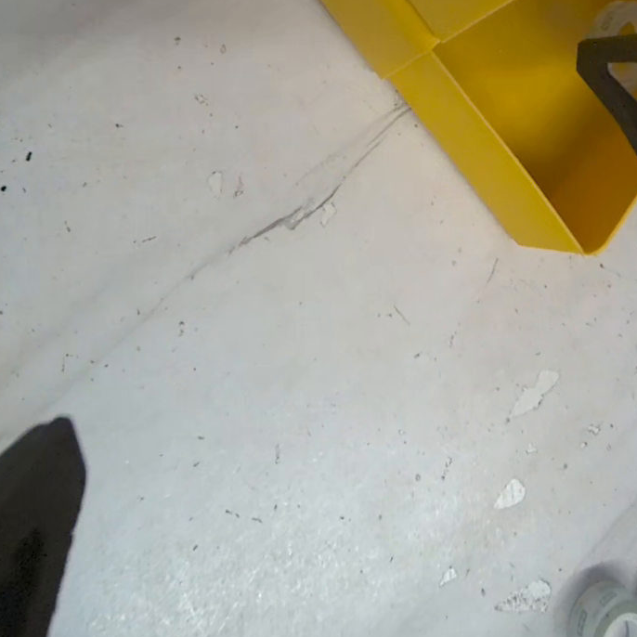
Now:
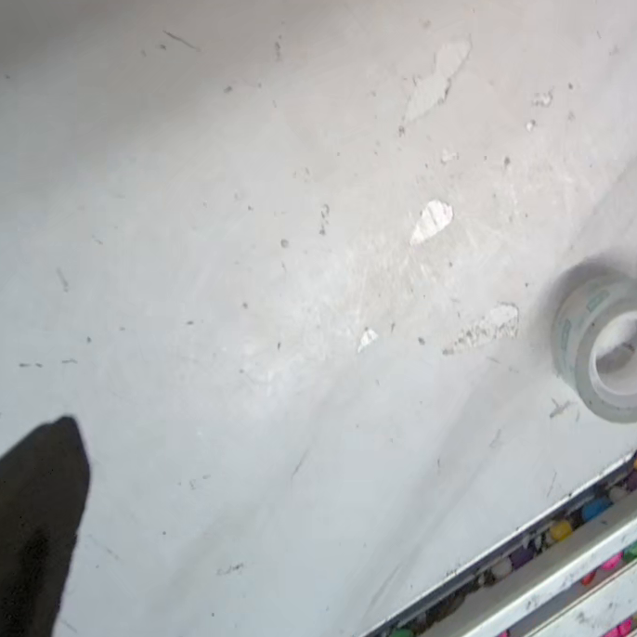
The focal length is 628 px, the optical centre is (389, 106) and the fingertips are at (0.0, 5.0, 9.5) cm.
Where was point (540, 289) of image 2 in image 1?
[568, 577]
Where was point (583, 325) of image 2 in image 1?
[598, 615]
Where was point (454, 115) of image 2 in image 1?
[540, 421]
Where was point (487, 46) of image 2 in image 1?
[569, 381]
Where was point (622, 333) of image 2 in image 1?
out of view
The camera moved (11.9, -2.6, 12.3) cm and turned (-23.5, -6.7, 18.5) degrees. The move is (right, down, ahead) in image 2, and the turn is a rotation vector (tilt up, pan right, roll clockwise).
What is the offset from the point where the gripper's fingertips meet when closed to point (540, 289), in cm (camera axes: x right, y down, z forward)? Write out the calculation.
Same point in image 1: (568, 577)
Lens distortion: small
Without the rotation = (568, 577) rotated by (23.5, 6.7, -18.5) degrees = (699, 194)
Disparity in x = 699 − 540 = 159 px
Pixels from centre = 699 − 389 = 310 px
Depth = (focal length × move right − pixels from centre × move ahead) ÷ disparity = (628 × 11.9 − 310 × 12.3) ÷ 159 = (7473.2 − 3813) ÷ 159 = 3660.2 ÷ 159 = 23.0 cm
Right of the camera ≈ 5.5 cm
Down from the camera ≈ 6.3 cm
Offset = (right, down, depth) − fingertips = (5.5, 6.3, 23.0) − (0.0, 5.0, 9.5) = (5.5, 1.3, 13.5) cm
Between the fingers? no
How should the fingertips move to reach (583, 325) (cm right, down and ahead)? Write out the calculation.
Same point in image 1: (598, 615)
Lens distortion: small
Without the rotation = (598, 615) rotated by (23.5, 6.7, -18.5) degrees = (731, 214)
Disparity in x = 731 − 583 = 148 px
Pixels from centre = 731 − 389 = 342 px
Depth = (focal length × move right − pixels from centre × move ahead) ÷ disparity = (628 × 11.9 − 342 × 12.3) ÷ 148 = (7473.2 − 4206.6) ÷ 148 = 3266.6 ÷ 148 = 22.1 cm
Right of the camera ≈ 6.8 cm
Down from the camera ≈ 7.2 cm
Offset = (right, down, depth) − fingertips = (6.8, 7.2, 22.1) − (0.0, 5.0, 9.5) = (6.8, 2.2, 12.6) cm
Between the fingers? no
